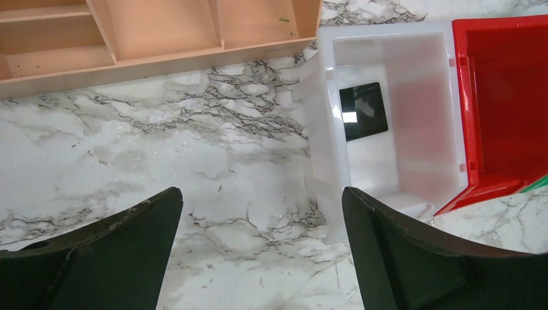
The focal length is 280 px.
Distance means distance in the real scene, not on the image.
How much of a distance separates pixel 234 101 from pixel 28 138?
17.2 centimetres

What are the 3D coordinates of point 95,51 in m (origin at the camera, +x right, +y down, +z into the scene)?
(-0.149, -0.088, 0.228)

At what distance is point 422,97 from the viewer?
0.846 feet

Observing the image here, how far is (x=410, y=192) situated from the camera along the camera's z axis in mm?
296

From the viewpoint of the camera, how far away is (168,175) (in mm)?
253

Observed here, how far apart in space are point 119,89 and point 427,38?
0.867 ft

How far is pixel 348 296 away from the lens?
11.95 inches

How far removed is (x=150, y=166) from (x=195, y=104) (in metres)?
0.068

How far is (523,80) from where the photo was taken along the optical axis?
0.282m

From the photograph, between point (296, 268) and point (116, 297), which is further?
point (296, 268)

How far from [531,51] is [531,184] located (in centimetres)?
13.4

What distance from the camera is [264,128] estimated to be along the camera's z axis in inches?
10.74

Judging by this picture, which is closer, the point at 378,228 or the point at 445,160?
the point at 378,228

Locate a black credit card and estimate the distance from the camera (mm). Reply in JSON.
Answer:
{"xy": [364, 112], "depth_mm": 295}

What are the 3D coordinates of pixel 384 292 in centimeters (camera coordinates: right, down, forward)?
(3.7, 4.7, 9.6)

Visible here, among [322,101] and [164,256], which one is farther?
[322,101]

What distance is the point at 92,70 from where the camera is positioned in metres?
0.199

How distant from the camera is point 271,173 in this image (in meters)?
0.277
